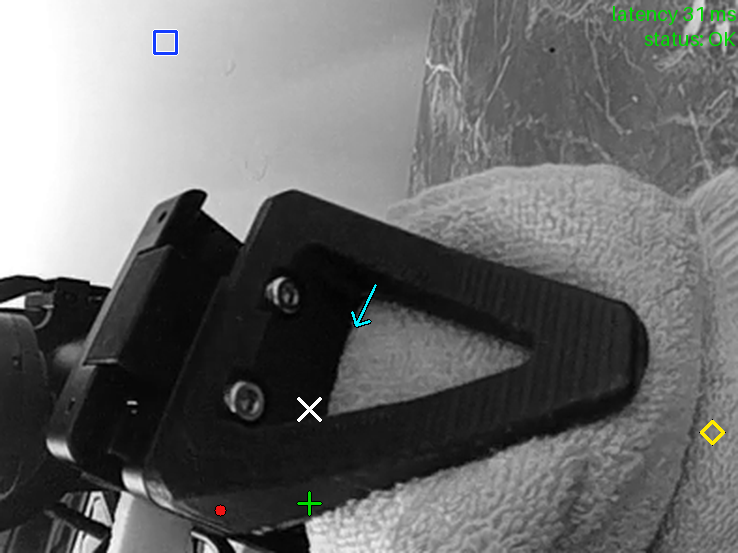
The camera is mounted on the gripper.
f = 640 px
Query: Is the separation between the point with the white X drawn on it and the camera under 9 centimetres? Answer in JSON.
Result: {"answer": false}
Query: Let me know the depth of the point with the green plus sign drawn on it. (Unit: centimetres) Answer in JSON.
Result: {"answer_cm": 9.3}
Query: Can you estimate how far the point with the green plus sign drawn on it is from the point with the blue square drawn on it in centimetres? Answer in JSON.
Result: {"answer_cm": 59.0}
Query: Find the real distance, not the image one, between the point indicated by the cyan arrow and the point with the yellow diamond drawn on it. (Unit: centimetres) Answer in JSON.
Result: {"answer_cm": 6.5}
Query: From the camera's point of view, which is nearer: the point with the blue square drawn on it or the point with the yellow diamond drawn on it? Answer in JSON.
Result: {"answer": "point with the yellow diamond drawn on it"}
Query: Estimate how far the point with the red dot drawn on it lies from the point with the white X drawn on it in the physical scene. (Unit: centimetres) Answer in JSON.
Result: {"answer_cm": 2.4}
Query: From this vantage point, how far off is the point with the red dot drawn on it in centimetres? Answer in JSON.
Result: {"answer_cm": 9.8}
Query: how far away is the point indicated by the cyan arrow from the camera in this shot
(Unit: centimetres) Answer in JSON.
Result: {"answer_cm": 11.6}
